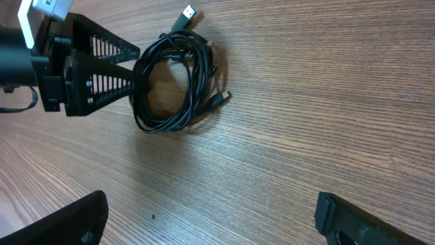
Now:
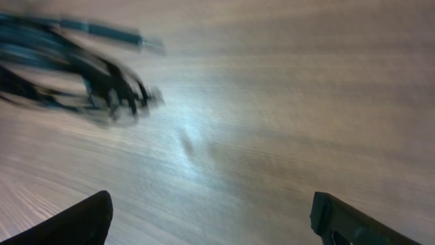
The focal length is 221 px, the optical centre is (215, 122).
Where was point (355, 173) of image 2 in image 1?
[309, 118]
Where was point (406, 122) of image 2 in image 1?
[364, 61]
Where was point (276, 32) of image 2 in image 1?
out of view
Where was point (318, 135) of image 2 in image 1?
[276, 82]
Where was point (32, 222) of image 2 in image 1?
[36, 180]
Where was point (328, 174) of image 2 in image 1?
[283, 121]
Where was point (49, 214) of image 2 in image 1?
[48, 172]
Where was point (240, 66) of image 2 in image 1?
[207, 17]
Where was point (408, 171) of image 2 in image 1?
[359, 113]
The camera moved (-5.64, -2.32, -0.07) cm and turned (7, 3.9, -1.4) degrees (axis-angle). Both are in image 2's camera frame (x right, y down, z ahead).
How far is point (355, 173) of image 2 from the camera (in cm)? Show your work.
Match in image 1: (309, 118)
Lens distortion: small
With the camera's turn undone = (309, 118) rotated by (-7, -3.9, 1.4) degrees = (292, 147)
Parallax in x = 292 − 355 = -63 px
Pixels from centre = 292 − 215 = 77 px
Depth = (focal length × move right − pixels from centre × move ahead) / parallax = (221 × (-5.64) − 77 × (-0.07)) / (-63) = (-1246.44 − (-5.39)) / (-63) = -1241.05 / (-63) = 19.7 cm
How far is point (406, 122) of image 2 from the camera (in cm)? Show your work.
Match in image 1: (364, 61)
Lens distortion: small
With the camera's turn undone = (364, 61) rotated by (-7, -3.9, 1.4) degrees = (341, 94)
Parallax in x = 341 − 406 = -65 px
Pixels from centre = 341 − 215 = 126 px
Depth = (focal length × move right − pixels from centre × move ahead) / parallax = (221 × (-5.64) − 126 × (-0.07)) / (-65) = (-1246.44 − (-8.82)) / (-65) = -1237.62 / (-65) = 19.0 cm
